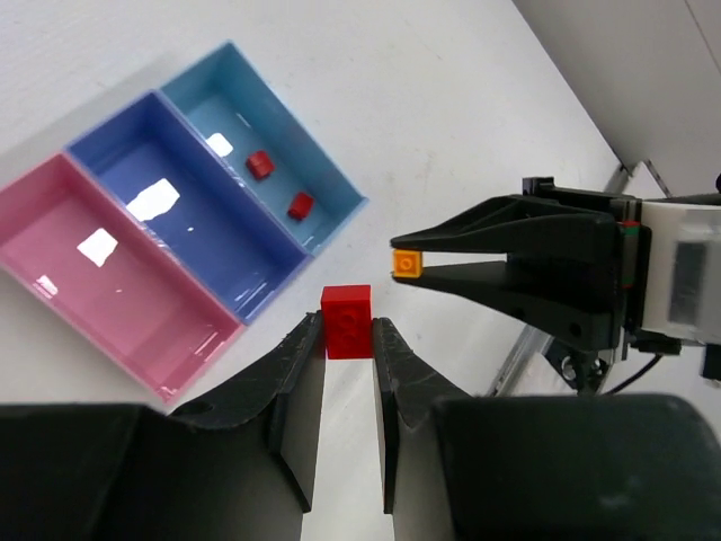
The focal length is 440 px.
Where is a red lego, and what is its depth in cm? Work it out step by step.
Position in the image: (344, 303)
Opposite edges: (345, 285), (348, 357)
Span in pixels = sqrt((348 - 345)**2 + (357 - 285)**2) = 72 px
True span ~ 2.4 cm
Depth = focal length * true span / span in pixels = 440 * 2.4 / 72 = 14.7 cm
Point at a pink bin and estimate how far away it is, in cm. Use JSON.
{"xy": [71, 245], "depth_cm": 33.2}
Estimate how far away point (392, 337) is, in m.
0.119
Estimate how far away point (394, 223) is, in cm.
47.8
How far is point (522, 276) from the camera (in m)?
0.238
